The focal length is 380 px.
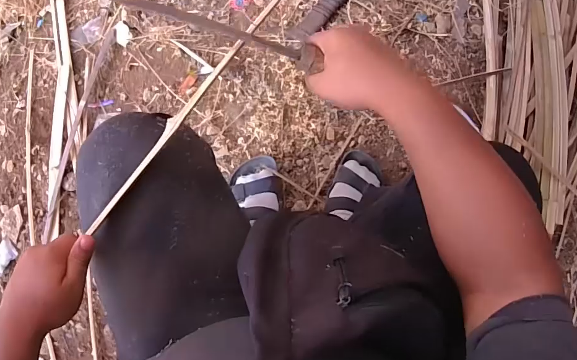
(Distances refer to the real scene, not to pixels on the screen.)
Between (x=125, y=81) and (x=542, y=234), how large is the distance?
885 millimetres

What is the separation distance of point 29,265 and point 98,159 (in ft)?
0.466

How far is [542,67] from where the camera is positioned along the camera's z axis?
2.402ft

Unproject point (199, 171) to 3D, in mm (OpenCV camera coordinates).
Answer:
(-100, -9, 420)

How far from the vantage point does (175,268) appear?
39.0cm

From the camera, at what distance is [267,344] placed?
0.780 feet

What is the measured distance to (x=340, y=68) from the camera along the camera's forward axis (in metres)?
0.375

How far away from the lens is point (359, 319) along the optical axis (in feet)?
0.845

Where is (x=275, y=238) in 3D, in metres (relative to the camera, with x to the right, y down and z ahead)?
(-0.011, 0.053, 0.343)

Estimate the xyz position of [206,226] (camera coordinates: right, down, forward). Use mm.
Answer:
(-88, 51, 406)

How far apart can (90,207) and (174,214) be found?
0.097 m

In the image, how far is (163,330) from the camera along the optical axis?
0.392 meters

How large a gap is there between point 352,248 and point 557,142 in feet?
2.308

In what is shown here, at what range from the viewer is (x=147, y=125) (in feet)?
1.339

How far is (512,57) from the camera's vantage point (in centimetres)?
75.8

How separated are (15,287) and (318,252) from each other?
0.287 metres

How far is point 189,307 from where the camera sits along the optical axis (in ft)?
1.289
